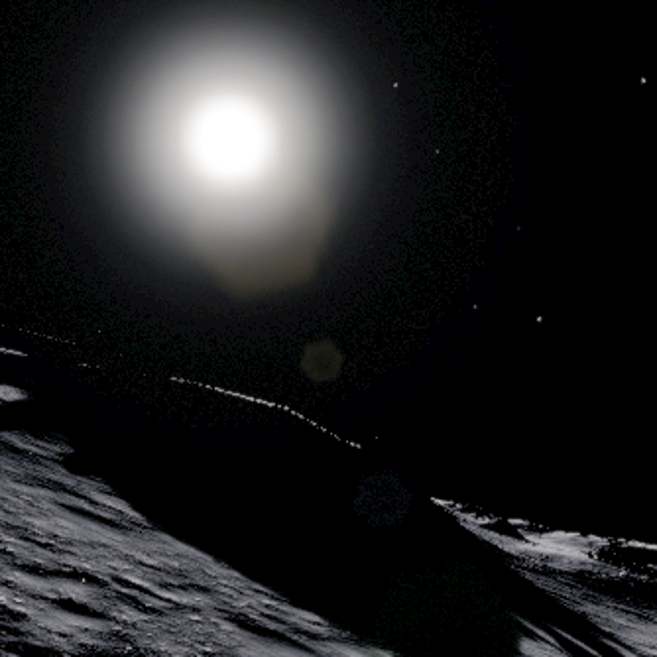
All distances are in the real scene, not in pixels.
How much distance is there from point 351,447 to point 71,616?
3123 cm

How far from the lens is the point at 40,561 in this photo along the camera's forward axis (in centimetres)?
722

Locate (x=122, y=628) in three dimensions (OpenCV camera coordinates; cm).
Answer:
(-211, 312, 613)

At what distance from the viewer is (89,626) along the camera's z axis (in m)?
5.90

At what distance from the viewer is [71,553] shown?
791cm

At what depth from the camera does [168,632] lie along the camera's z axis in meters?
6.44

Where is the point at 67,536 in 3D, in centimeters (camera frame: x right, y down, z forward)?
(-365, 299, 860)

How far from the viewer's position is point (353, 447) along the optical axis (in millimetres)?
37774

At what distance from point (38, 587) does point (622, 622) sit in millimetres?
25114

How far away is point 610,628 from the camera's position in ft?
67.9

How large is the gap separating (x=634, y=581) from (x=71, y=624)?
150 feet

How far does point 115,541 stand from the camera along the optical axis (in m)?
9.17

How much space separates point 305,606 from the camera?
943 centimetres

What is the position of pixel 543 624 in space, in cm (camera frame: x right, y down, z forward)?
(602, 834, 1627)

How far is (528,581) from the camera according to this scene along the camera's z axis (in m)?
26.9
